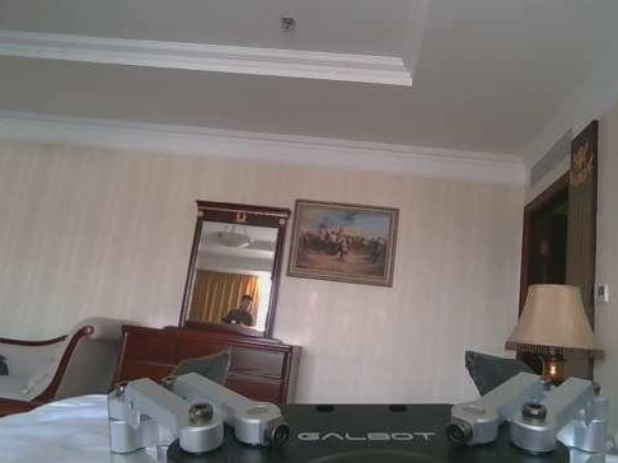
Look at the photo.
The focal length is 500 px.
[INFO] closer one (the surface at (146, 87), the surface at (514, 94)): The surface at (514, 94)
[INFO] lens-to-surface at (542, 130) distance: 3.21 meters
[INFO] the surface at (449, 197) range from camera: 3.68 meters
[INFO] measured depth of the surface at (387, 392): 3.41 meters
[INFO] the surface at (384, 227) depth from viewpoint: 3.67 meters
